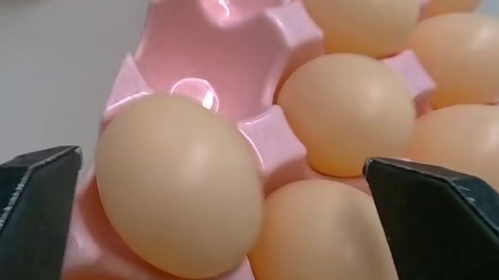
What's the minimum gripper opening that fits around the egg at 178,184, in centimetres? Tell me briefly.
The real width of the egg at 178,184 is roughly 4 centimetres.
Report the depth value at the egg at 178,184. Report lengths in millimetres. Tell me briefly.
The depth of the egg at 178,184 is 101 millimetres.
